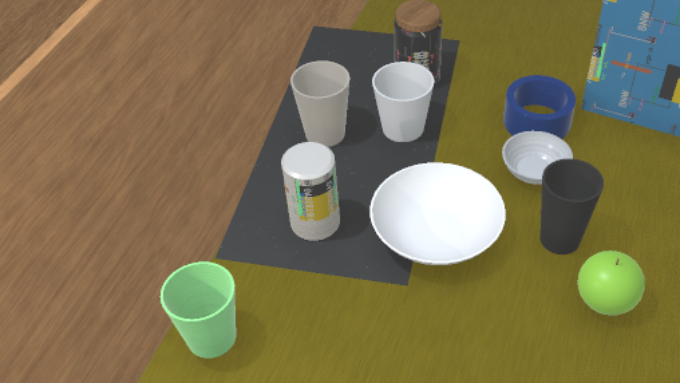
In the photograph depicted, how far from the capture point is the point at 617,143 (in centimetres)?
116.8

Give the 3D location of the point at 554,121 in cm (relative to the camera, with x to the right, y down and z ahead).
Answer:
(30.5, -10.0, 114.5)

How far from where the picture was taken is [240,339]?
976 millimetres

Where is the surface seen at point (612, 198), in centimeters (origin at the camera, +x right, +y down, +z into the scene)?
(37.2, 1.0, 109.5)

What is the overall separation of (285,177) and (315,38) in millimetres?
448

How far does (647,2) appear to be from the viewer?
3.461 feet

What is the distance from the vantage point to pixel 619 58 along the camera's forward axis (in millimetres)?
1132

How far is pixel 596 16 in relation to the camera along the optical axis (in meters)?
1.39

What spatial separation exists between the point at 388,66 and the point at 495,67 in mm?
221

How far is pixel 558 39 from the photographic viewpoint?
1.35m

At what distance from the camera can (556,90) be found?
1.20 metres

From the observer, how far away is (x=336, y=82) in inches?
46.51

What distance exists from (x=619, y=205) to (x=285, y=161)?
45.5cm
